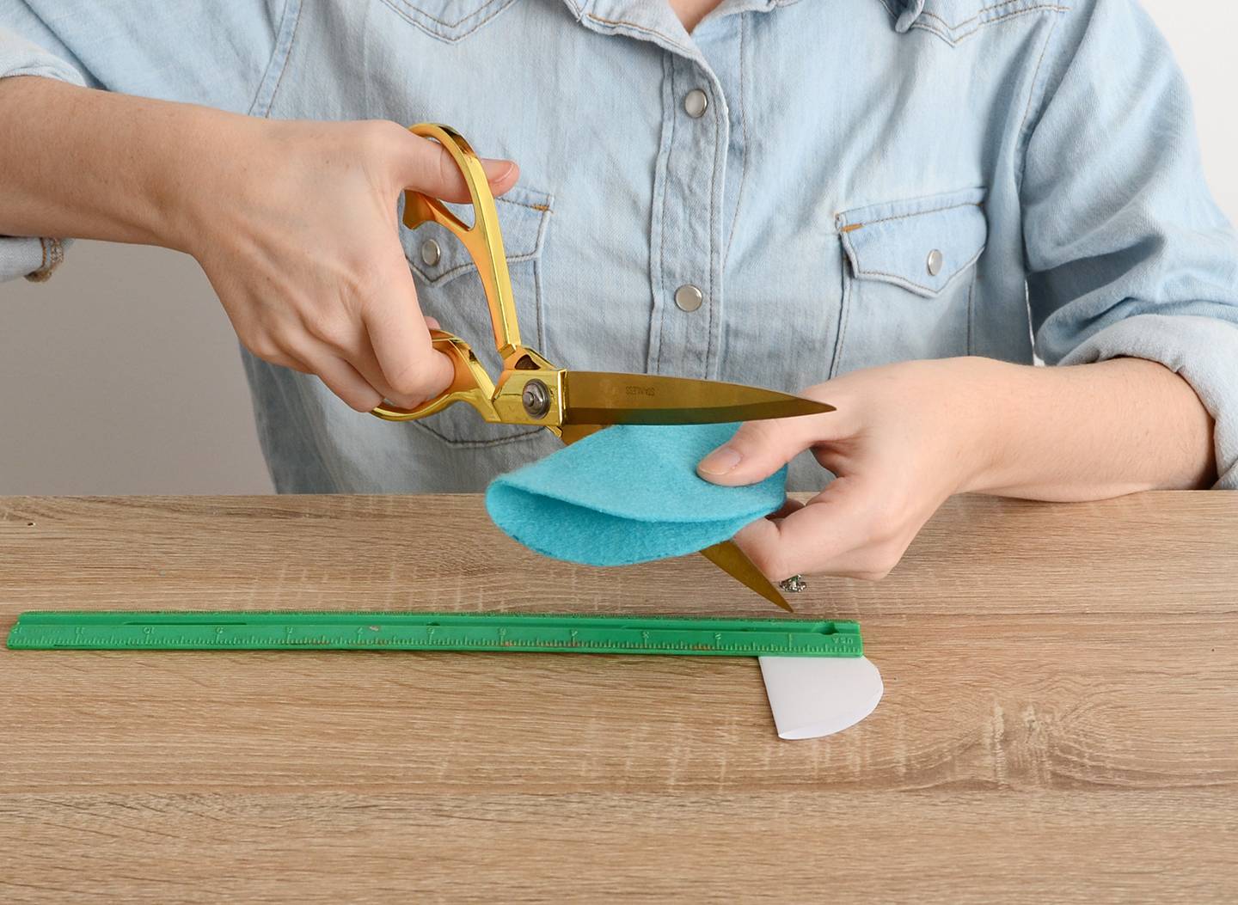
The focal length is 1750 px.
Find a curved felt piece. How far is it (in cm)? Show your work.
Position in the image: (629, 497)
Opposite edges: (486, 506), (785, 484)
Span in the image = √((785 - 486)² + (506 - 484)²) = 300 px
Real span ≈ 10.2 cm
Depth = focal length · real span / span in the image = 1750 · 10.2 / 300 = 59.5 cm
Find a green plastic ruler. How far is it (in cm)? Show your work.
Position in the image: (436, 635)
Opposite edges: (9, 635), (857, 635)
Span in the image = 857 - 9 = 848 px
Real span ≈ 31.0 cm
Depth = focal length · real span / span in the image = 1750 · 31.0 / 848 = 64.0 cm
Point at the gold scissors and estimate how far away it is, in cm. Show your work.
Position in the image: (562, 387)
Opposite edges: (407, 223), (789, 606)
Span in the image = √((789 - 407)² + (606 - 223)²) = 541 px
Real span ≈ 19.7 cm
Depth = focal length · real span / span in the image = 1750 · 19.7 / 541 = 63.7 cm
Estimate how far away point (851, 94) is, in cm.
80.6
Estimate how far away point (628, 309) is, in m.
0.81
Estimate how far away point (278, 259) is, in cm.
65.2
